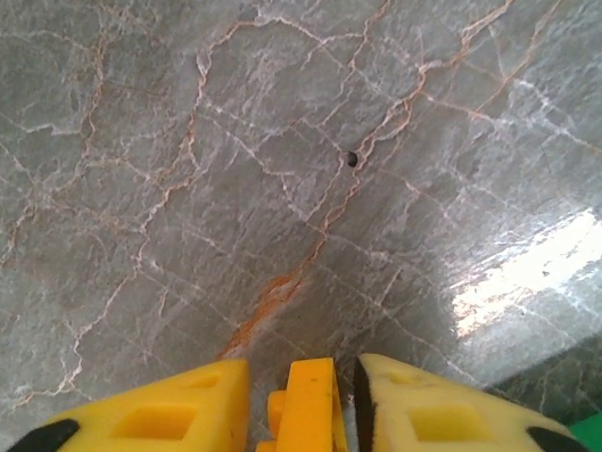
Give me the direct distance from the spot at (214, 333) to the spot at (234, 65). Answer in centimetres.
5.8
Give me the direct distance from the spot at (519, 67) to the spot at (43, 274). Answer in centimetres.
11.1
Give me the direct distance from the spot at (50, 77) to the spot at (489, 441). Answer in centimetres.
10.3
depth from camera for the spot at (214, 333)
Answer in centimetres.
10.2
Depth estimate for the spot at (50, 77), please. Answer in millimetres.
92
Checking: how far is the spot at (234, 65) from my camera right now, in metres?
0.089
